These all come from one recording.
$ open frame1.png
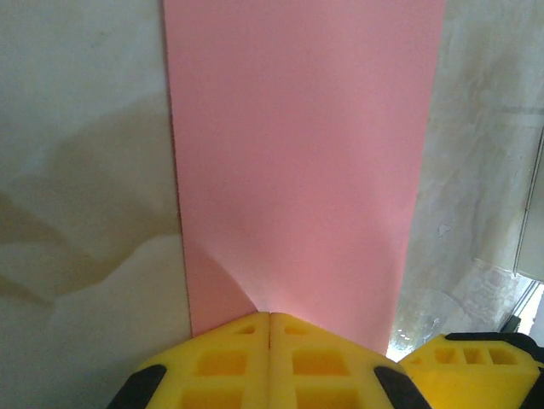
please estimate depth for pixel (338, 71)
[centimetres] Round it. 9
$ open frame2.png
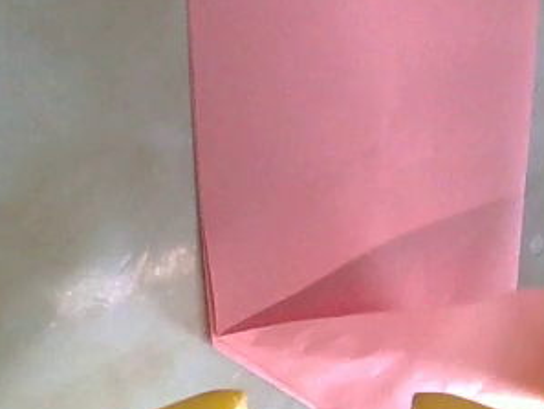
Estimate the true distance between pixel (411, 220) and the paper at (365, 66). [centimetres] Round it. 4
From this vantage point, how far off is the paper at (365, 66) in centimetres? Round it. 14
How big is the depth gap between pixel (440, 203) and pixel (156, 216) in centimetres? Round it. 5
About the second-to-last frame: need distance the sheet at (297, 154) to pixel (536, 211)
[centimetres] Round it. 31
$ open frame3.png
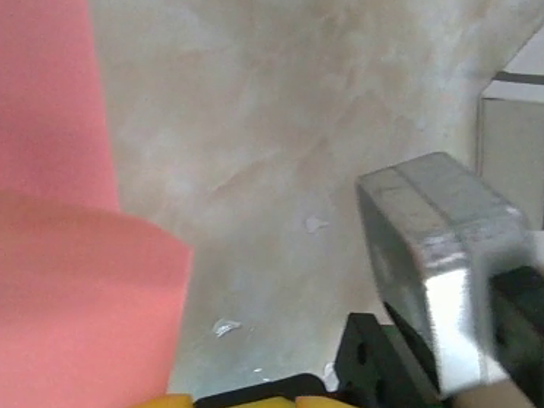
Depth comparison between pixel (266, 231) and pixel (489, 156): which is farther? pixel (489, 156)
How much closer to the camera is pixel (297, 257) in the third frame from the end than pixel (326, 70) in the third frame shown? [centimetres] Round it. 10
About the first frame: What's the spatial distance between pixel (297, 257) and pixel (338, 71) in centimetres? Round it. 5
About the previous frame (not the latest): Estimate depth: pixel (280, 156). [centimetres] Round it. 13
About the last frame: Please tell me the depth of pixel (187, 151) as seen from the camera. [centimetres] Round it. 15
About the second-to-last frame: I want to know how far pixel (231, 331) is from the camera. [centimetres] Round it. 13
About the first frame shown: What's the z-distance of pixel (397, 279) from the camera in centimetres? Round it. 15
